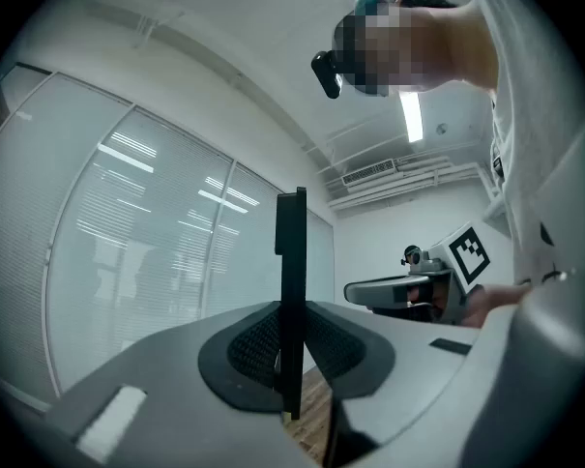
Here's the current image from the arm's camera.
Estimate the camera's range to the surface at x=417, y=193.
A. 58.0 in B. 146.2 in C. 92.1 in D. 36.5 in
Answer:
C.
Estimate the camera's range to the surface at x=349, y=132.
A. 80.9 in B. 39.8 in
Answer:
A.
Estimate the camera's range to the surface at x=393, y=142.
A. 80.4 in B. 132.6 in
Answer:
A.
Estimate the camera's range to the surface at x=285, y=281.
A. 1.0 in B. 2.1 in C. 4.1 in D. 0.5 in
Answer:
C.
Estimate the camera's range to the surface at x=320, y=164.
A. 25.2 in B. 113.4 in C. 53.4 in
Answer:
B.
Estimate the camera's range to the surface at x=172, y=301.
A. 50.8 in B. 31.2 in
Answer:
B.
